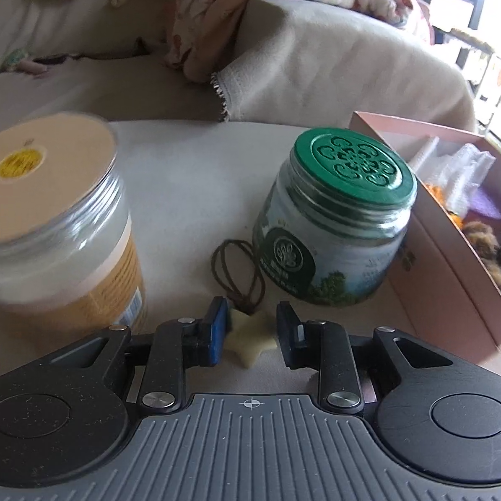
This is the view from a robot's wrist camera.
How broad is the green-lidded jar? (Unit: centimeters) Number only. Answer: 7.1
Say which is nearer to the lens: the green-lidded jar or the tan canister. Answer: tan canister
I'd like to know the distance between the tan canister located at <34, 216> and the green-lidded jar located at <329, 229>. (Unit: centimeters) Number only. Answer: 11.4
